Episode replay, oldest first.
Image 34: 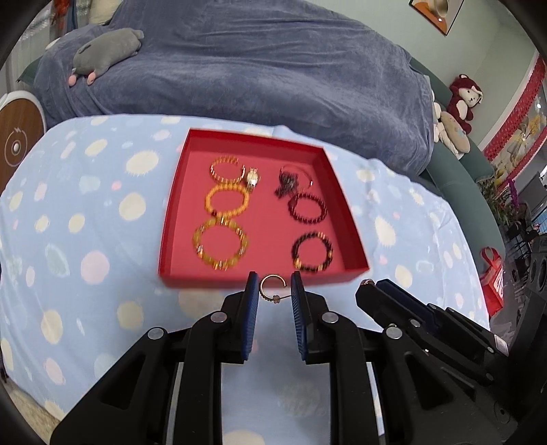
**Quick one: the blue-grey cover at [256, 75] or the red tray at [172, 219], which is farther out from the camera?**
The blue-grey cover

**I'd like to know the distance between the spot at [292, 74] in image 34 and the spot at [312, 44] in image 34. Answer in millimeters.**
Approximately 296mm

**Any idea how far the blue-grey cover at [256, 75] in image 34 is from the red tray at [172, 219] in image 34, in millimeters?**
Approximately 801mm

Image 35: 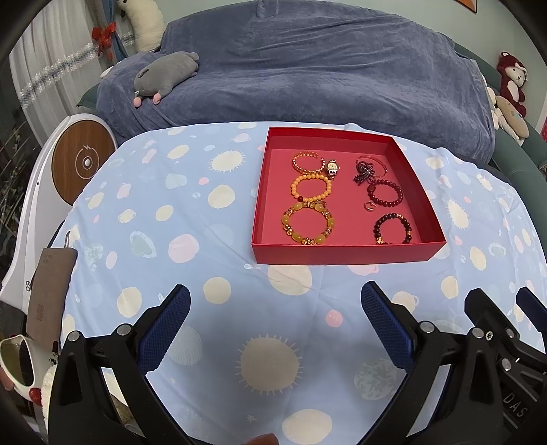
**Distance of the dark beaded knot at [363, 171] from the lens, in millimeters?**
Approximately 333mm

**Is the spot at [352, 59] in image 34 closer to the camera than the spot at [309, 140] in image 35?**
Nope

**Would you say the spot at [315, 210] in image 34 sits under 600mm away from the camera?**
Yep

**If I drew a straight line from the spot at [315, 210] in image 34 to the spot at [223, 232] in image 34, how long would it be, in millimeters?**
Approximately 152mm

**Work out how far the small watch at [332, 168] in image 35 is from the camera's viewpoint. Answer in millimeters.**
Approximately 331mm

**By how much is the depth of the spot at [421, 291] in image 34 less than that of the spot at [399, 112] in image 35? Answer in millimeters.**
399mm

